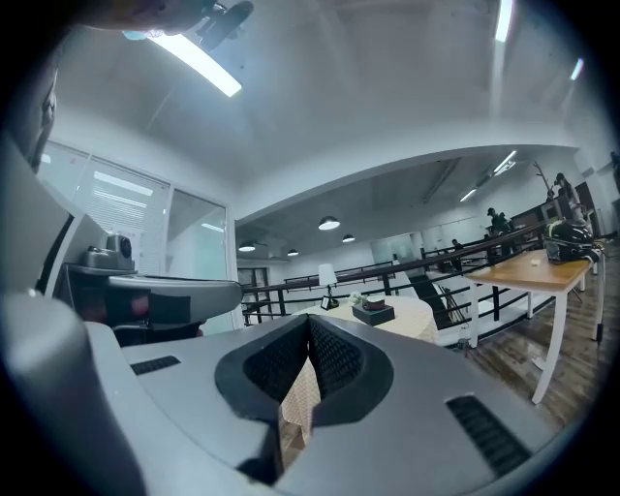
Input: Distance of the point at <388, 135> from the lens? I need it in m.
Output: 1.561m.
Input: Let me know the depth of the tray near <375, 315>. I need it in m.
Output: 0.678m.
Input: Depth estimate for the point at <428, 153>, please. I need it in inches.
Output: 51.5in.
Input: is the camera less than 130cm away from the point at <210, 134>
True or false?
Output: False.
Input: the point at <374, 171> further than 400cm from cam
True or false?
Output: False.
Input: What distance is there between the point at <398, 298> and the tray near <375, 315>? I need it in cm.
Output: 51.2cm.
